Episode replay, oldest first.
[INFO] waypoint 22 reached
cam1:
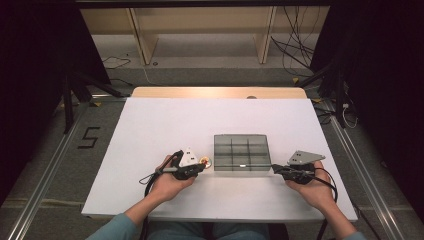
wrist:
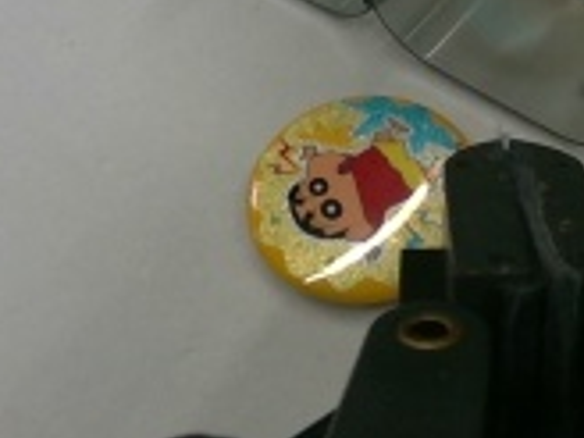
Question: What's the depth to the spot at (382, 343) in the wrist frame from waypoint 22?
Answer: 2.7 in

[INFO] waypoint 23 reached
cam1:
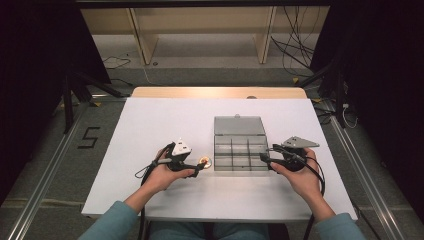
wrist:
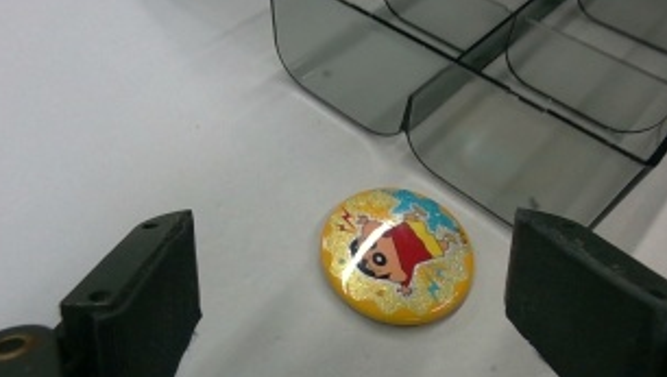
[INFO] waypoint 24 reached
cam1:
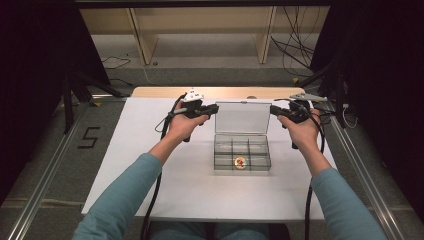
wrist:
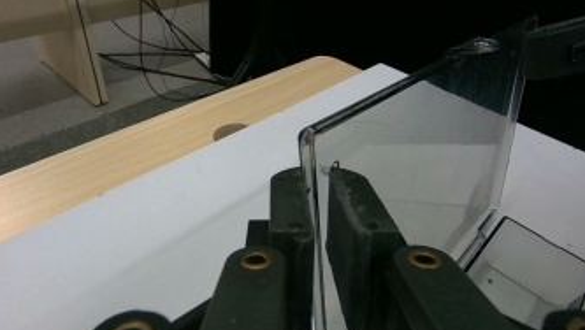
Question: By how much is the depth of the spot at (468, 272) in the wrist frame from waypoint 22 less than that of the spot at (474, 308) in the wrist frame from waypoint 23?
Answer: 2.1 in

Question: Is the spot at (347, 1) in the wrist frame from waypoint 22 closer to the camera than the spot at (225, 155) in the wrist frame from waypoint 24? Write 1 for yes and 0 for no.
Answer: 1

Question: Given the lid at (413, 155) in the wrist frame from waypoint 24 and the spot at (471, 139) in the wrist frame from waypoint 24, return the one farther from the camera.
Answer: the spot at (471, 139) in the wrist frame from waypoint 24

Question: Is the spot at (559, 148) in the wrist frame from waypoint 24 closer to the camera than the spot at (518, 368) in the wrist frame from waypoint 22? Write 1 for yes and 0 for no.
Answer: 0

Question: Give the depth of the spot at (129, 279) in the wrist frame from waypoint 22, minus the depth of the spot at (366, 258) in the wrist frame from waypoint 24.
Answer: 3.0 in

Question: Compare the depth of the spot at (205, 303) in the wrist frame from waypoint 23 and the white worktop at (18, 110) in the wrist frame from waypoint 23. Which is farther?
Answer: the white worktop at (18, 110) in the wrist frame from waypoint 23

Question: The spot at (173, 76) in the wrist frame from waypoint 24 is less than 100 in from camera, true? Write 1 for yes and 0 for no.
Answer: 1

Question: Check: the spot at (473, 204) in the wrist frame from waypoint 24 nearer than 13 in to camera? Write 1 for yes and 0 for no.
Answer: 1

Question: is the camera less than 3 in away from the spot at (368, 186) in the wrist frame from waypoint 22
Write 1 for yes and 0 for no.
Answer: 0

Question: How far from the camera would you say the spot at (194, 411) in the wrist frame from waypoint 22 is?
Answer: 5.4 in

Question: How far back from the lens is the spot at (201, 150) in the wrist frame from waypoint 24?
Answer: 13.7 in

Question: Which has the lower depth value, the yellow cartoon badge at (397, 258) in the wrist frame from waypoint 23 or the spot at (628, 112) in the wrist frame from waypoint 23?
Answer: the yellow cartoon badge at (397, 258) in the wrist frame from waypoint 23

